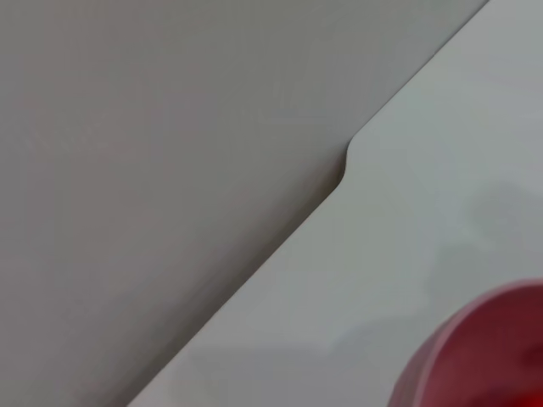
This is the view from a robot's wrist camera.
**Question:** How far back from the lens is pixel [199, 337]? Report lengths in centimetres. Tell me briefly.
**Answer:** From the lens, pixel [199, 337] is about 38.0 centimeters away.

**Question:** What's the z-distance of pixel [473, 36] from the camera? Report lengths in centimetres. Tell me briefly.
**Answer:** Pixel [473, 36] sits 53.3 centimeters from the camera.

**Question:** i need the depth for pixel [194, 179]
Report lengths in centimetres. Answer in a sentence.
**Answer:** Seen from the camera, pixel [194, 179] lies at a depth of 33.3 centimeters.

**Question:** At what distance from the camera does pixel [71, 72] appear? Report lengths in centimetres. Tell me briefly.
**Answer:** In camera coordinates, pixel [71, 72] has a depth of 23.1 centimeters.

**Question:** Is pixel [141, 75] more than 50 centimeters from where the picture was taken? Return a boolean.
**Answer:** False

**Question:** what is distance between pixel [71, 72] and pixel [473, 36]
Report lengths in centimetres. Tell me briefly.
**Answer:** The 3D distance between pixel [71, 72] and pixel [473, 36] comes to 43.9 centimeters.

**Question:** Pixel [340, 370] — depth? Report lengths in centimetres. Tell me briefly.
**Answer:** Measured from the camera, pixel [340, 370] is 34.7 centimeters away.

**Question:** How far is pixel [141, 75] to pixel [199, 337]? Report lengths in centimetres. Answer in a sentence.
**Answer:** A string stretched from pixel [141, 75] to pixel [199, 337] would measure 20.3 centimeters.

